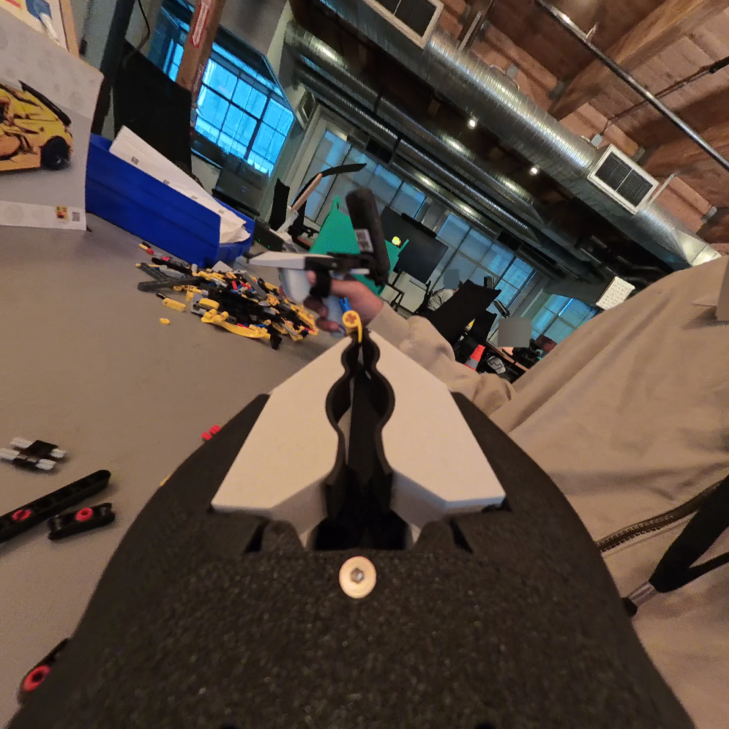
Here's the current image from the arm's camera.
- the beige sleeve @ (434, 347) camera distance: 17.7 inches
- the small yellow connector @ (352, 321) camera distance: 4.9 inches
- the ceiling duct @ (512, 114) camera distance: 119.4 inches
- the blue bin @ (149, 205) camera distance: 19.6 inches
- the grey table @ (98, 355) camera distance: 9.7 inches
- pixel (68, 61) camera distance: 13.2 inches
